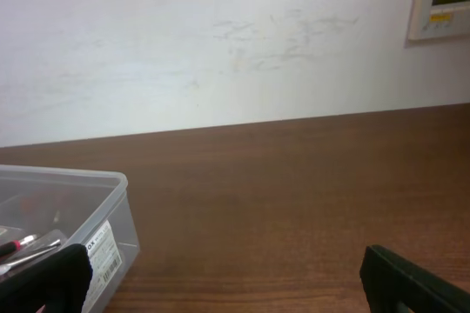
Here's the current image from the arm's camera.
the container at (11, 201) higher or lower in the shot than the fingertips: higher
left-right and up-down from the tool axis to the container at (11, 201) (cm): 27.3 left and 13.0 down
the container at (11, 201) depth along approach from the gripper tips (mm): 227
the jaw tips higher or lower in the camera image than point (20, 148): lower
